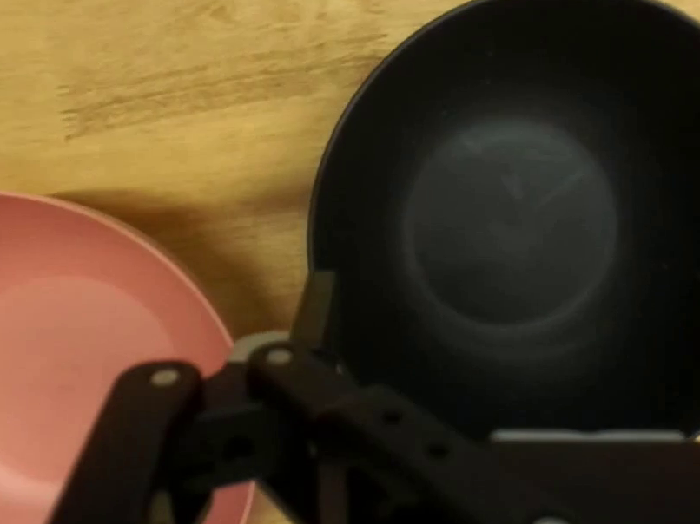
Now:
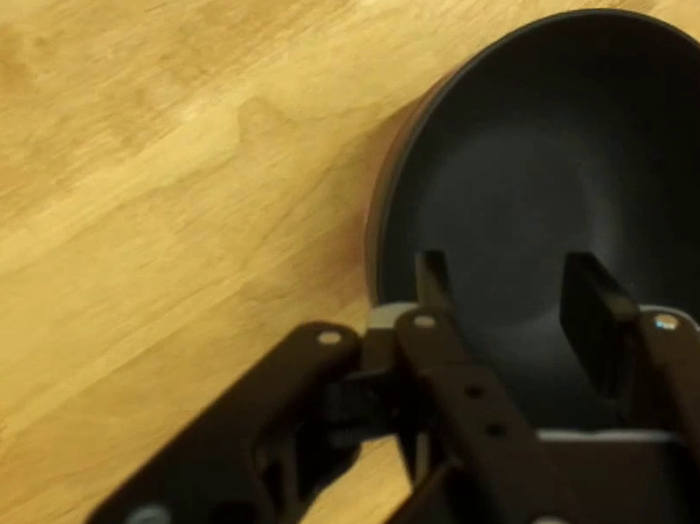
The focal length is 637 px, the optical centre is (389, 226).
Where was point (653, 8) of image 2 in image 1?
[312, 93]
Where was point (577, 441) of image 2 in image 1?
on the gripper
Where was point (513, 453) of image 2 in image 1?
on the gripper
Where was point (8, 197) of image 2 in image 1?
out of view
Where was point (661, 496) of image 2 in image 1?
on the gripper
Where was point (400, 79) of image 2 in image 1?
out of view
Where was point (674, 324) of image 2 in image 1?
on the gripper
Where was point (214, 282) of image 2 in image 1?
out of view
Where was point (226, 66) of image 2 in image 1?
out of view
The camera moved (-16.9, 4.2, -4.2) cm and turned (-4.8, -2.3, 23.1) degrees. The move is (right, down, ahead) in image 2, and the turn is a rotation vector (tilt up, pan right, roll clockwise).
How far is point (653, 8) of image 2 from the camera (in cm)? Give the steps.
Same point in image 1: (312, 93)
Lens distortion: small
With the camera's turn undone = (312, 93) rotated by (4.8, 2.3, -23.1) degrees = (279, 75)
Shift in x = 279 - 653 = -374 px
Pixels from centre = 279 - 389 = -110 px
Depth = (focal length * move right - pixels from centre * move ahead) / shift = (637 * (-16.9) - (-110) * (-4.2)) / (-374) = (-10765.3 - 462) / (-374) = -11227.3 / (-374) = 30.0 cm
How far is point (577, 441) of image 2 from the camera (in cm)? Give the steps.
Same point in image 1: it moves with the camera, so can't triangulate
Depth: about 9.6 cm
